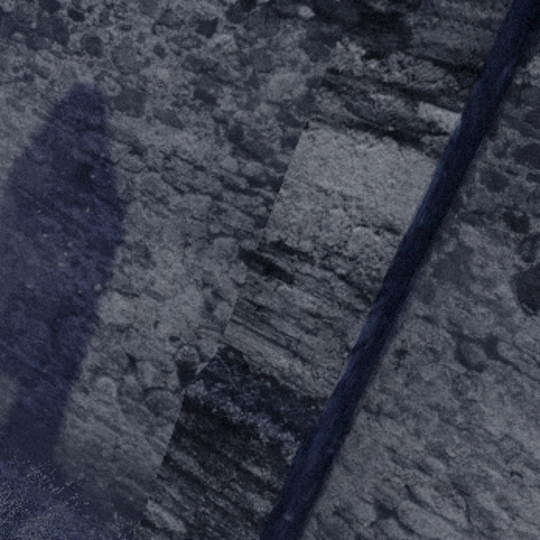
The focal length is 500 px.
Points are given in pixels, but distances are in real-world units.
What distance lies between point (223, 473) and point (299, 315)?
2.70 ft

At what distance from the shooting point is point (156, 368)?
4.04m

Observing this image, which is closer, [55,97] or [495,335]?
[495,335]

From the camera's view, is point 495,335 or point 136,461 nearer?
point 495,335

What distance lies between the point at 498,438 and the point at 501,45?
88.5 inches

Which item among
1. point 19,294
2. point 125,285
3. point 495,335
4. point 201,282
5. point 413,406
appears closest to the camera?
point 495,335

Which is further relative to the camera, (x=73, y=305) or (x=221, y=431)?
(x=73, y=305)

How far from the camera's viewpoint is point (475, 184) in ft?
9.63

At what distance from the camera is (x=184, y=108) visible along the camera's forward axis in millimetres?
3822

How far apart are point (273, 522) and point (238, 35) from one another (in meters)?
3.11

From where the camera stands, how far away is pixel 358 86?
215cm

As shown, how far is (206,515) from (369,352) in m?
1.18

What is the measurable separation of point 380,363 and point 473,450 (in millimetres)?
808

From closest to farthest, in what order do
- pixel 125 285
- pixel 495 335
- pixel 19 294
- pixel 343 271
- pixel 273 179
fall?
pixel 343 271 → pixel 495 335 → pixel 273 179 → pixel 125 285 → pixel 19 294

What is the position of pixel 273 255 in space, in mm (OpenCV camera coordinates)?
(30, -62, 2360)

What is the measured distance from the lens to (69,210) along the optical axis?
14.2 feet

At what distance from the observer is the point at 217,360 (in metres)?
2.50

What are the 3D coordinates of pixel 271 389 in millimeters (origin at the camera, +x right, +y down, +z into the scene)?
(21, 575, 2381)

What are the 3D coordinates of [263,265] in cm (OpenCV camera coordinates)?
(-1, -2, 238)

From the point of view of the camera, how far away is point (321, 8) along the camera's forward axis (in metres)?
3.33

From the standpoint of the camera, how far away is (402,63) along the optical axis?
81.1 inches

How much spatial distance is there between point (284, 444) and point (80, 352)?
2697mm

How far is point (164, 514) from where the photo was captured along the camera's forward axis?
2528mm
